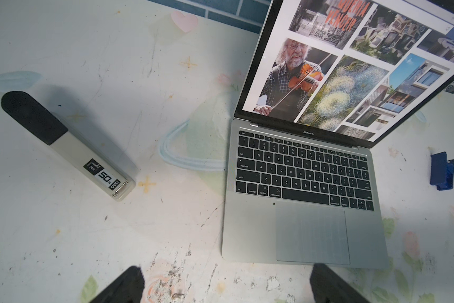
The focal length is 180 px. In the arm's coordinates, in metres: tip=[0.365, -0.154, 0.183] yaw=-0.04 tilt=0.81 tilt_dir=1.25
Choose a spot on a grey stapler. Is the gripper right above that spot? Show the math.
Grey stapler: pixel (69, 144)
Where the gripper would land: (193, 241)
Gap right in the picture ≈ -0.151 m
Gap up in the picture ≈ 0.104 m
Picture right, in the arm's axes = (cos(yaw), sin(yaw)) = (cos(-0.04), sin(-0.04)) = (0.999, -0.040)
Picture up, in the arm's axes = (-sin(yaw), cos(yaw)) = (0.040, 0.999)
Move = gap right * picture right + gap up * picture up = -0.151 * (0.999, -0.040) + 0.104 * (0.040, 0.999) = (-0.147, 0.110) m
New position = tip + move = (0.365, -0.154) + (-0.147, 0.110) = (0.218, -0.044) m
Length of the move = sqrt((-0.147)^2 + 0.110^2) = 0.184 m
Lined up (within 0.02 m)? 0.184 >= 0.02, so no
